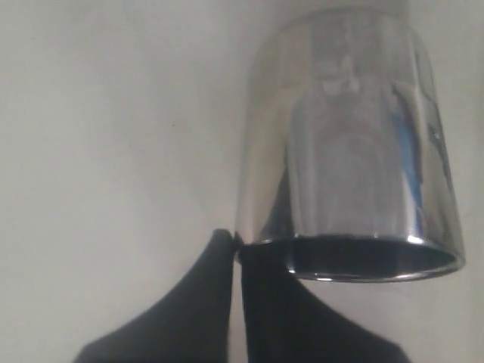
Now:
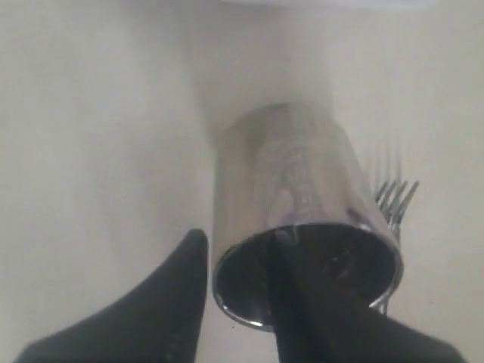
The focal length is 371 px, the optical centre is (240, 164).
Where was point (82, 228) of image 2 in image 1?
[197, 115]
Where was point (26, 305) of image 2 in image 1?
[147, 195]
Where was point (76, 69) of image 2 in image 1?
out of view
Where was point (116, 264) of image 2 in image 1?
[234, 155]
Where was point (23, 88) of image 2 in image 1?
out of view
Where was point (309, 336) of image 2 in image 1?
on the gripper
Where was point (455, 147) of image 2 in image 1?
out of view
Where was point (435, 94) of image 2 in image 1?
out of view
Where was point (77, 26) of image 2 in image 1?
out of view
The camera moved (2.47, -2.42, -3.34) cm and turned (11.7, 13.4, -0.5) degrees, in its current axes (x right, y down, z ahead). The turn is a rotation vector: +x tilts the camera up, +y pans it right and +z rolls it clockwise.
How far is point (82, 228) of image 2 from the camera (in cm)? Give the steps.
Match in image 1: (197, 115)
Lens distortion: small
Corrected for the turn = (197, 115) rotated by (-11.7, -13.4, 0.5) degrees = (105, 190)
Disparity in y = 190 - 228 = -38 px
Pixels from centre = 190 - 164 = 26 px
Depth = (focal length * move down - pixels from centre * move ahead) / disparity = (371 * (-2.42) - 26 * (-3.34)) / (-38) = (-897.82 - (-86.84)) / (-38) = -810.98 / (-38) = 21.3 cm
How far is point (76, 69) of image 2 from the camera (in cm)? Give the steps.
Match in image 1: out of view, so can't triangulate
Estimated depth ≈ 19.5 cm
